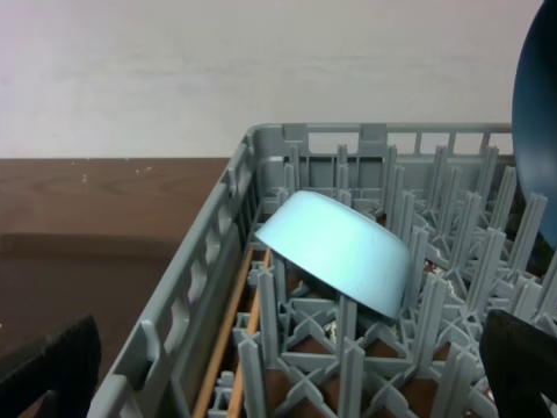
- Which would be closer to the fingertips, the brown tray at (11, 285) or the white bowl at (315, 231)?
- the white bowl
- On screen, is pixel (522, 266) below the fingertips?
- no
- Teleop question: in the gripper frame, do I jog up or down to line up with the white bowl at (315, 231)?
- down
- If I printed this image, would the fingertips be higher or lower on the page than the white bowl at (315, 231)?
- lower
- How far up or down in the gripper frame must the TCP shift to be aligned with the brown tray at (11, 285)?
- down: 15.2 cm
